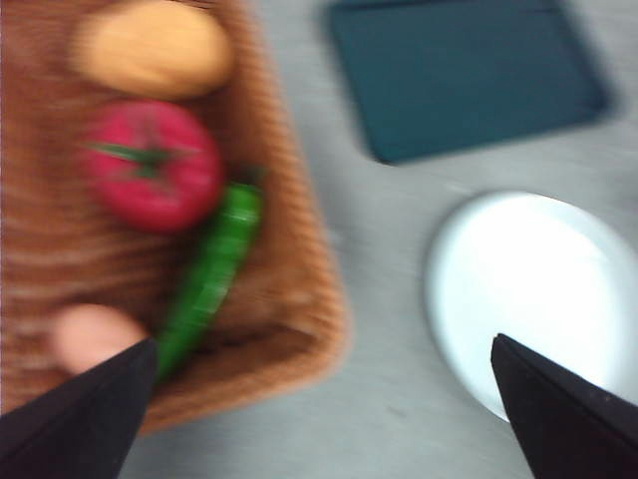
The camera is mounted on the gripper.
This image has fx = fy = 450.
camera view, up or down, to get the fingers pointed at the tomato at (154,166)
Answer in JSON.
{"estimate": "up"}
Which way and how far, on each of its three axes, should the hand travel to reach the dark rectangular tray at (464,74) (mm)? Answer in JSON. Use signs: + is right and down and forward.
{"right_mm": 128, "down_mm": -67, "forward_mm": 348}
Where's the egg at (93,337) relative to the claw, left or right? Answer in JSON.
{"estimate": "left"}
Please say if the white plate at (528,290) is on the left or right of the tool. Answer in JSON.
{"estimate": "right"}
